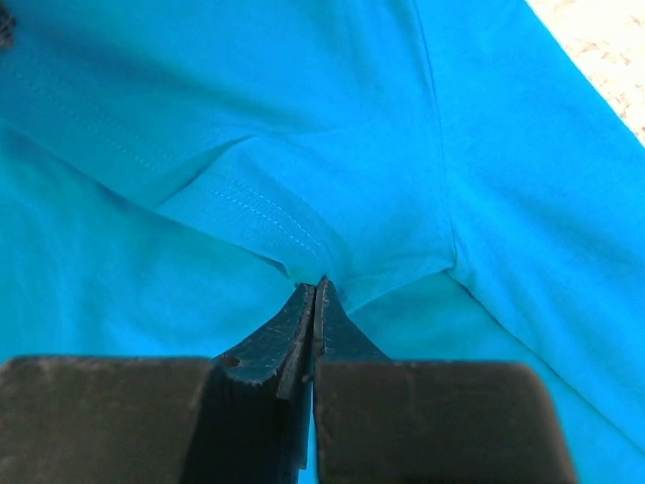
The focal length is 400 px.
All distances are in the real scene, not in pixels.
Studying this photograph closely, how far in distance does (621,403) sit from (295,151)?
18.3 cm

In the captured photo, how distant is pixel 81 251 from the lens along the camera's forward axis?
17.6 cm

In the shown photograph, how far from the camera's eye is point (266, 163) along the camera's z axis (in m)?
0.154

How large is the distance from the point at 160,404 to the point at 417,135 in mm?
148

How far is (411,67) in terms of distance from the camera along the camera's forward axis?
15.9cm

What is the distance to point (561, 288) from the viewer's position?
16.8 cm

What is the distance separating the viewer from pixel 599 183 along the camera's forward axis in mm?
163

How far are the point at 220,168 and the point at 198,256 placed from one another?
0.045m

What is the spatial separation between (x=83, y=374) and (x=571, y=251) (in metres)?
0.187

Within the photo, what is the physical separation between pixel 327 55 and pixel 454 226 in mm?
85

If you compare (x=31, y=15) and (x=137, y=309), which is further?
(x=137, y=309)

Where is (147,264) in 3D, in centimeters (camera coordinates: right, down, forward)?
(-7.8, 1.0, 17.7)

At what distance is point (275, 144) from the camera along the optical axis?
0.156 metres

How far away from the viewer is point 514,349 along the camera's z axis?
176mm

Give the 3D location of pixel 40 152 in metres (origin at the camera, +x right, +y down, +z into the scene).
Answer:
(-0.119, -0.038, 0.168)

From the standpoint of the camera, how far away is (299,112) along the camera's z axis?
15.7 centimetres

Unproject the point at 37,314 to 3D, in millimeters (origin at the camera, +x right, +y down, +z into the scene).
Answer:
(-127, 32, 178)

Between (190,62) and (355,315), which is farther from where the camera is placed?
(355,315)

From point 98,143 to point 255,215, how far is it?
6.9cm

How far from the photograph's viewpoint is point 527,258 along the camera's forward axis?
167mm
